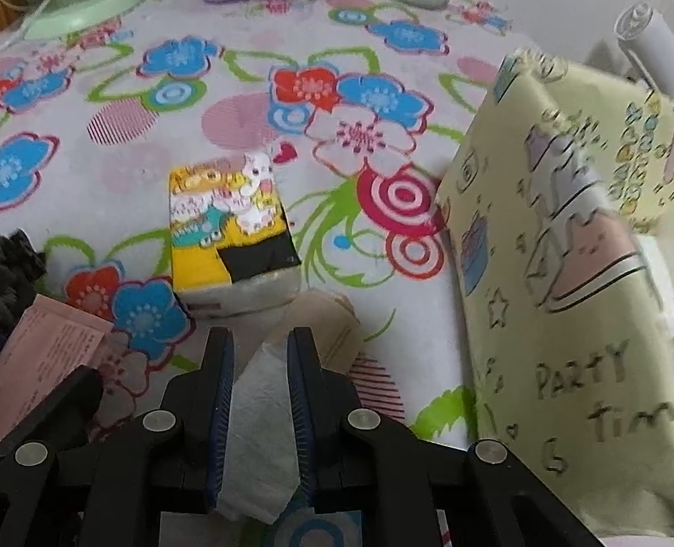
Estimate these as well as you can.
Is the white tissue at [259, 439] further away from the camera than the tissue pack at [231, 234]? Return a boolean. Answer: false
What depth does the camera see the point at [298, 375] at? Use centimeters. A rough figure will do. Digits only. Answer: 10
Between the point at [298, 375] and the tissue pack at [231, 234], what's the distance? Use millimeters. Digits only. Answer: 84
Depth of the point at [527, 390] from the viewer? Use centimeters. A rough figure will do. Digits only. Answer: 12
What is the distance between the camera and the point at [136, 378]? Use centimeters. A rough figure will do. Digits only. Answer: 15
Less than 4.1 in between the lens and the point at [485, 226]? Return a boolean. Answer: false
